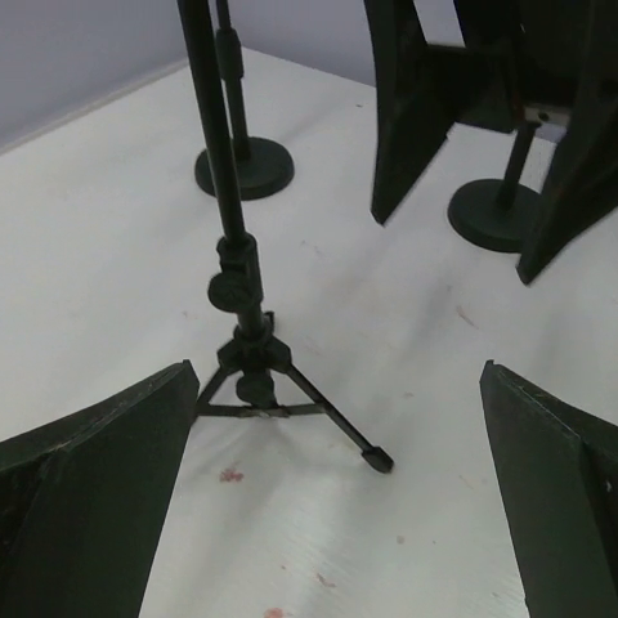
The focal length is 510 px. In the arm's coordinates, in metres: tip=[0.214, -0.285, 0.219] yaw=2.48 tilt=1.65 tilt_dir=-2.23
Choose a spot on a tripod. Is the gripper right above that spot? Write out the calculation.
Tripod: pixel (254, 353)
Going straight down, the gripper lands at: (337, 588)
Gap right in the image ≈ -0.051 m
Gap up in the image ≈ 0.095 m
Image right, in the arm's axes = (cos(yaw), sin(yaw)) = (cos(2.48), sin(2.48)) = (-0.789, 0.614)
Image up, in the arm's axes = (-sin(yaw), cos(yaw)) = (-0.614, -0.789)
Move = gap right × image right + gap up × image up = -0.051 × (-0.789, 0.614) + 0.095 × (-0.614, -0.789) = (-0.018, -0.106) m
Goal = tip + move = (0.214, -0.285) + (-0.018, -0.106) = (0.196, -0.391) m
Distance to move = √((-0.018)² + (-0.106)²) = 0.108 m
Lined up (within 0.02 m)? 0.108 ≥ 0.02, so no
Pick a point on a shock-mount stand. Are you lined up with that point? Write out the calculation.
Shock-mount stand: pixel (265, 168)
Going straight down, the gripper lands at: (337, 588)
Gap right in the image ≈ -0.091 m
Gap up in the image ≈ 0.407 m
Image right, in the arm's axes = (cos(yaw), sin(yaw)) = (cos(2.48), sin(2.48)) = (-0.789, 0.614)
Image up, in the arm's axes = (-sin(yaw), cos(yaw)) = (-0.614, -0.789)
Move = gap right × image right + gap up × image up = -0.091 × (-0.789, 0.614) + 0.407 × (-0.614, -0.789) = (-0.178, -0.377) m
Goal = tip + move = (0.214, -0.285) + (-0.178, -0.377) = (0.036, -0.662) m
Distance to move = √((-0.178)² + (-0.377)²) = 0.417 m
Lined up (within 0.02 m)? 0.417 ≥ 0.02, so no
